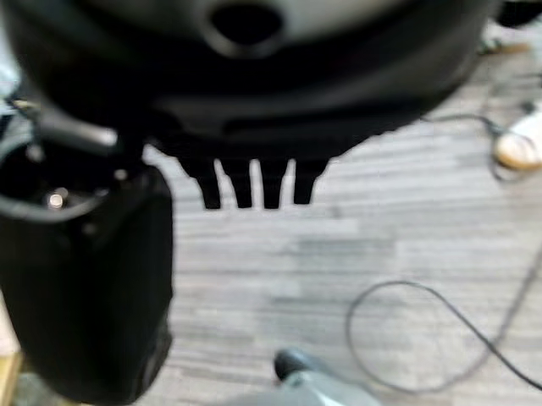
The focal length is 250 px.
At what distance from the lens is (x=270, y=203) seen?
13.5cm

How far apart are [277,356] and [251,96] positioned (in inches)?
21.83

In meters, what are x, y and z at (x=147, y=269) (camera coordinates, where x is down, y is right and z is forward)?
(0.018, -0.039, 0.081)

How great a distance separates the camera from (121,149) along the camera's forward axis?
0.06 meters

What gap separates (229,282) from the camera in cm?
59.4

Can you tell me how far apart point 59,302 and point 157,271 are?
2.6cm

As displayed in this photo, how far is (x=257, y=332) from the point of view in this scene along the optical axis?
0.54m

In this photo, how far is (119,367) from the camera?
0.08 metres

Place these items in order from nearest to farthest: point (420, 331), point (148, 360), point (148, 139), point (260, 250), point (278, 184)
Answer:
1. point (148, 139)
2. point (148, 360)
3. point (278, 184)
4. point (420, 331)
5. point (260, 250)

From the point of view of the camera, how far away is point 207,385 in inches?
20.80

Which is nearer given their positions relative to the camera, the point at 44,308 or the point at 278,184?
the point at 44,308

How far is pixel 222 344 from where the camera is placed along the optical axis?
54.9cm

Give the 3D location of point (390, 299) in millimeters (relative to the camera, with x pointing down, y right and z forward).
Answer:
(171, 233, 492)

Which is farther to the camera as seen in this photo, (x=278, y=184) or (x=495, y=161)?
(x=495, y=161)

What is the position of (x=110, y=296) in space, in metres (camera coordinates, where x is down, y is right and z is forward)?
(0.024, -0.045, 0.072)

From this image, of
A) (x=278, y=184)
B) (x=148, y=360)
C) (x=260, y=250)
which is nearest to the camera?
(x=148, y=360)

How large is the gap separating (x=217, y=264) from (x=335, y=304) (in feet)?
0.94

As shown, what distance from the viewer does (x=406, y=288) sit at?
0.49 m

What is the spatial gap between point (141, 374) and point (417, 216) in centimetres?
56.4

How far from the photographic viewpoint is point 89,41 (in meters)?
0.04

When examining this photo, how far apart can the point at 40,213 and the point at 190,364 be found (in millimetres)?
607

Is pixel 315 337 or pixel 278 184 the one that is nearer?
pixel 278 184

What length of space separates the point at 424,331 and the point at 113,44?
572mm
